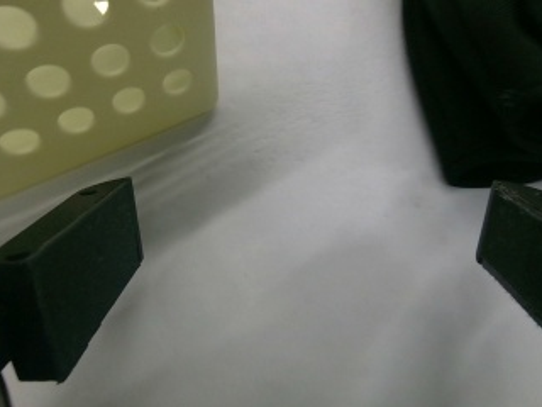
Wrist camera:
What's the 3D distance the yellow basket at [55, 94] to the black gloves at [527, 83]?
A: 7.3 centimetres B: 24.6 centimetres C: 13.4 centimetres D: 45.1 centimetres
C
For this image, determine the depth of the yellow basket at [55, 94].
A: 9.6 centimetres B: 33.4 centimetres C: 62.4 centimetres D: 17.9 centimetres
A
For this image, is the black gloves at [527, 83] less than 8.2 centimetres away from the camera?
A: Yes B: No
B
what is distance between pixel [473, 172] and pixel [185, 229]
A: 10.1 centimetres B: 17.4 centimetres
A
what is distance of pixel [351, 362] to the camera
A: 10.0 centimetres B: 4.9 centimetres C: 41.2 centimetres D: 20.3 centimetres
A
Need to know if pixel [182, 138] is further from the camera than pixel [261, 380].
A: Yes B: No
A
